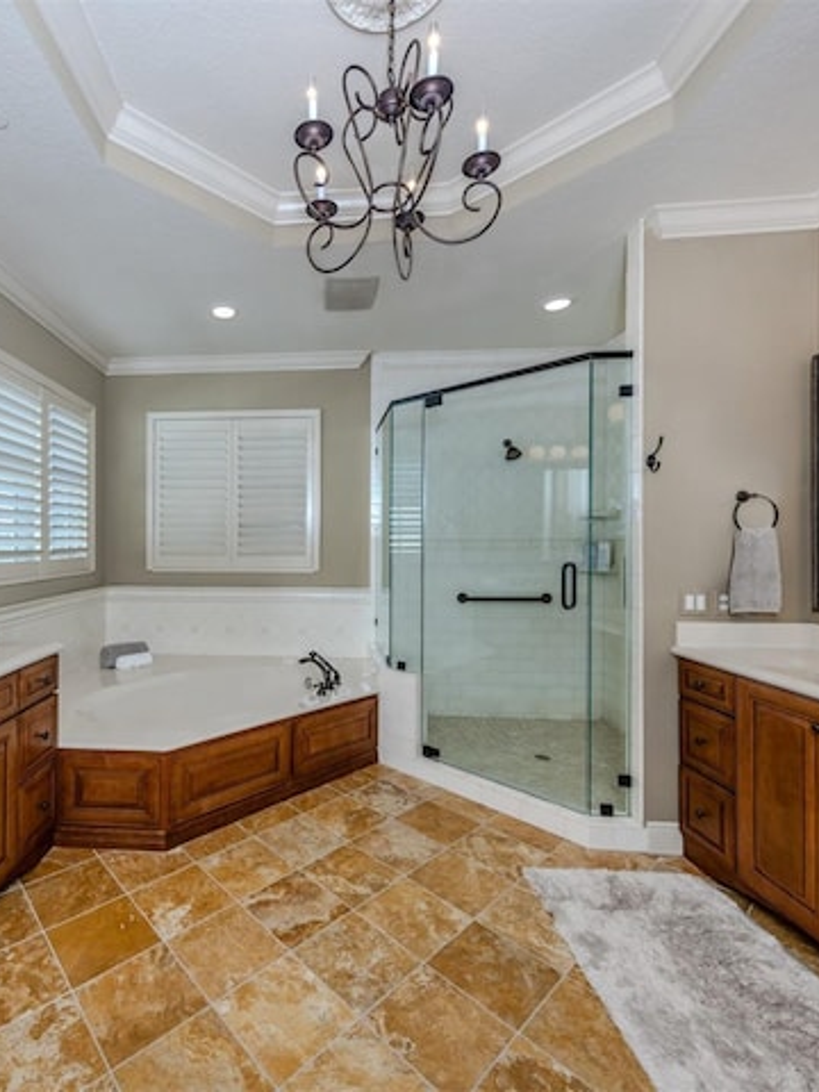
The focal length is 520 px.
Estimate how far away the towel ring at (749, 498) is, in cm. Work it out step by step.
Opposite edges: (731, 512), (780, 512)
True size ≈ 20.2 cm
Size in pixels = 780 - 731 = 49 px
Depth = focal length * true size / size in pixels = 520 * 20.2 / 49 = 214.4 cm
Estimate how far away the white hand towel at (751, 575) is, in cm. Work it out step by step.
Opposite edges: (755, 527), (755, 614)
True size ≈ 35.1 cm
Size in pixels = 614 - 527 = 87 px
Depth = focal length * true size / size in pixels = 520 * 35.1 / 87 = 209.8 cm
